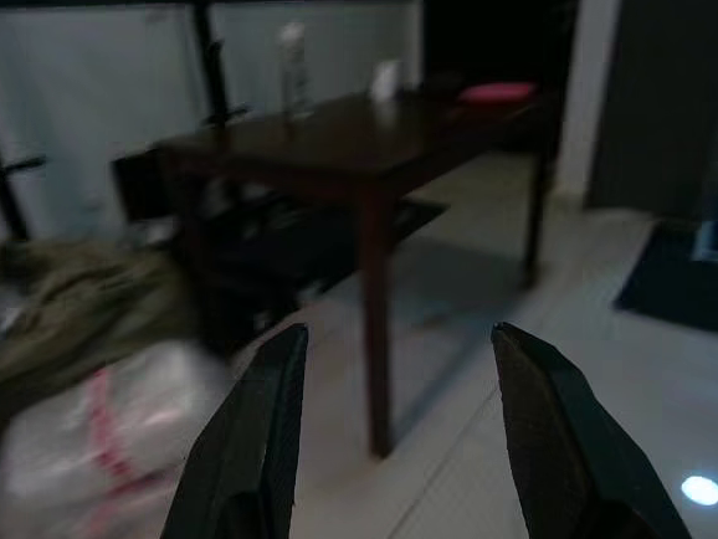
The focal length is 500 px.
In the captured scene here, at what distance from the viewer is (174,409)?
970 mm

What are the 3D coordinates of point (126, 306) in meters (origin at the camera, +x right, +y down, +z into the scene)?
(-0.514, 0.081, 1.093)

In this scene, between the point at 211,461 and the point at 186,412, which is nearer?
the point at 211,461

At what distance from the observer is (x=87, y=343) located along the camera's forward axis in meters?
1.028

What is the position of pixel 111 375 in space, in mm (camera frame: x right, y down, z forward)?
(-513, 220, 1022)

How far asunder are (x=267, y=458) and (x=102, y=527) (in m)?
1.098

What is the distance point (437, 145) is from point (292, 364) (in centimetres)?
93.4

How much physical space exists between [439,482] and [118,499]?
64.1 cm

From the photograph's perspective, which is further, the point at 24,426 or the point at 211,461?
the point at 24,426

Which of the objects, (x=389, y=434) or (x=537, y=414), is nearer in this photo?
(x=537, y=414)

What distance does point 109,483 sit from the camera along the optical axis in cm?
92.3

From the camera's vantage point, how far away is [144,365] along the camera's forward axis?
1024 millimetres

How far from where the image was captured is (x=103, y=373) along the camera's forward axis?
3.380 ft

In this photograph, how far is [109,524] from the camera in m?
0.947

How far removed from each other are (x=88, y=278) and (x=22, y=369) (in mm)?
243

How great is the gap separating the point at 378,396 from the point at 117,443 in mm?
510

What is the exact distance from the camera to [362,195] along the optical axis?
85.3 centimetres

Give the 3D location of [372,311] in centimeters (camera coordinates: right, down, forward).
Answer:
(2.4, 7.9, 95.1)

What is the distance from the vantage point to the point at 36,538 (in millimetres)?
931

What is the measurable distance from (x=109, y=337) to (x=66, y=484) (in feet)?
0.977

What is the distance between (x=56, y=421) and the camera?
3.126 feet
